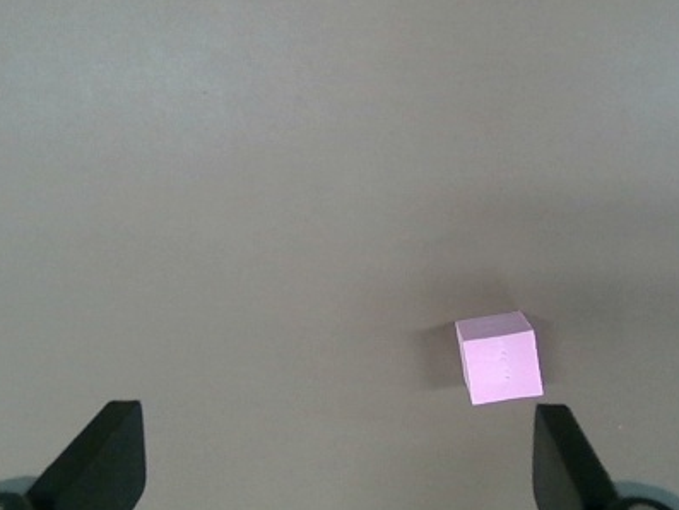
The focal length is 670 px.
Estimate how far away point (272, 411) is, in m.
0.637
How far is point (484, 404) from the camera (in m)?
0.641
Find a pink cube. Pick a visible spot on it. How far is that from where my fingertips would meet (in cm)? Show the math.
Where the fingertips would meet: pixel (338, 443), depth ≈ 16.4 cm
Pink cube: pixel (498, 348), depth ≈ 57.7 cm
Forward = object depth − fingertip depth = 57.7 − 16.4 = 41.3 cm
Right of the fingertips ≈ 11.3 cm
Down from the fingertips ≈ 7.3 cm
Distance = √(forward² + right² + down²) = √(41.3² + 11.3² + 7.3²) = 43.4 cm
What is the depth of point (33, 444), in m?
0.635
